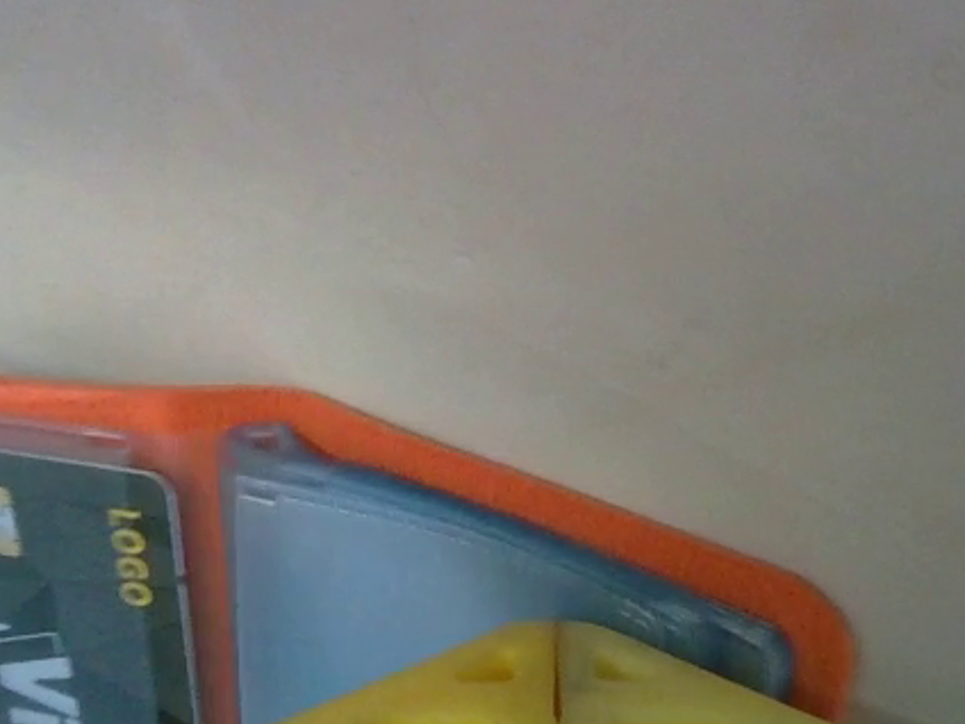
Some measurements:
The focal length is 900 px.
How far ahead along the tool axis is the card holder located at (561, 508) from the TCP? (Unit: mm) Use a full sentence.
The forward offset of the card holder located at (561, 508) from the gripper's fingertips along the gripper's pointing direction is 8 millimetres.
Could you tell me the side and height adjustment to line the gripper up with the card holder located at (561, 508)? (Unit: mm) Use a full sentence.
Along its own axes, the gripper should go toward the card holder located at (561, 508) by 0 millimetres to the right and 14 millimetres up.
